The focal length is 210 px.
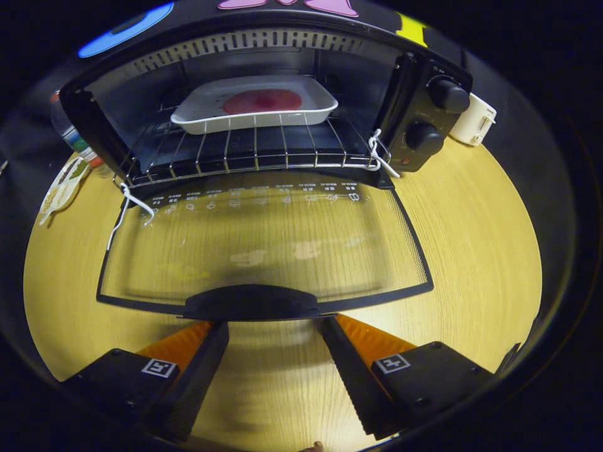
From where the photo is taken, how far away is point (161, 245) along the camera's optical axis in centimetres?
16.1

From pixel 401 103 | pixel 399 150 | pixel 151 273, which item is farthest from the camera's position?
pixel 399 150

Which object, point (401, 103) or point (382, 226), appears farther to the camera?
point (382, 226)

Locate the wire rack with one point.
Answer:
(245, 154)

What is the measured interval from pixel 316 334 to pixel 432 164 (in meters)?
0.299

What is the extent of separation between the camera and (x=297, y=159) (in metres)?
0.174

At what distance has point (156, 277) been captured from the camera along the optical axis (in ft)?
0.491

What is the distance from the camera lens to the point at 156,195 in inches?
6.99

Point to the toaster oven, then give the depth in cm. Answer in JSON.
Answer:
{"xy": [422, 119], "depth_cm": 13.7}

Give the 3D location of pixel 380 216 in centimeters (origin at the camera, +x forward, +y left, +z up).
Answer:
(19.9, -8.1, 1.1)

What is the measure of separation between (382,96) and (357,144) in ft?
0.218

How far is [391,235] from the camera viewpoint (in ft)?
0.636

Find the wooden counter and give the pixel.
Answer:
[472,238]

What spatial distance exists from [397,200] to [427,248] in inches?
2.74

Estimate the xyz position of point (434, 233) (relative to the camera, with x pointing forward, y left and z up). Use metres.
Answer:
(0.204, -0.156, -0.008)

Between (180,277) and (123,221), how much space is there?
4.19 inches

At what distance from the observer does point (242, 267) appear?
0.165 m

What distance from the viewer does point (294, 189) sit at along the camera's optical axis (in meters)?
0.197

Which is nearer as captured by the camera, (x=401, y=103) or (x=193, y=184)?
(x=401, y=103)

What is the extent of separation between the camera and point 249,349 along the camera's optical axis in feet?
0.443
